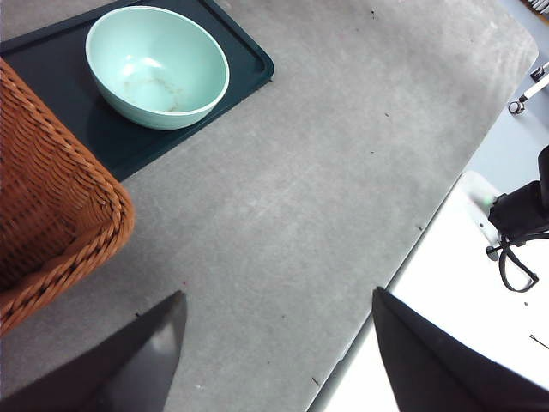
Input: Where is the black clamp left-right relative to the gripper fingers, and how far?
Output: Right: 29 centimeters.
Input: State whether the bowl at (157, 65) appears left or right of the gripper.
Output: Left.
Input: fingertips to the bowl, forward component along the tool axis only?
Output: Roughly 32 centimeters.
